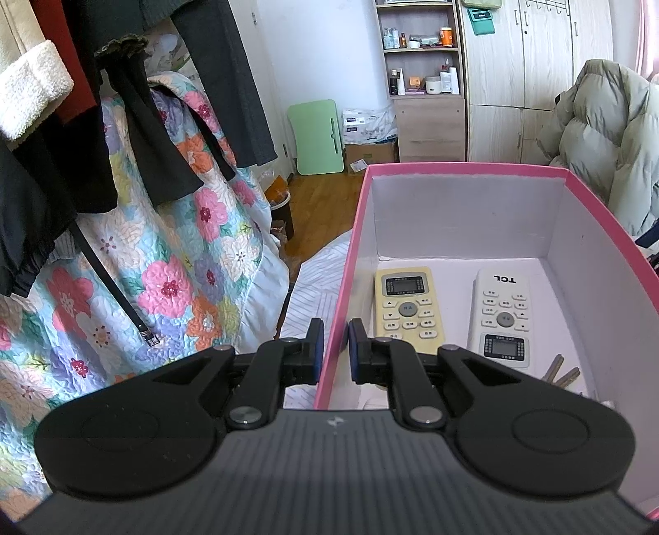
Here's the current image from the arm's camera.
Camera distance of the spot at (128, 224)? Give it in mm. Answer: 548 mm.
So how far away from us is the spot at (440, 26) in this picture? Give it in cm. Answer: 145.5 cm.
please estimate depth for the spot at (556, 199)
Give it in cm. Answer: 23.9 cm.
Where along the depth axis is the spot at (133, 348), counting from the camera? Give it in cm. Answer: 60.2 cm.
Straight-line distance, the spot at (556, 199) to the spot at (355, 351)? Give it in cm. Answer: 26.7 cm.
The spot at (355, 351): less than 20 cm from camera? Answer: Yep.
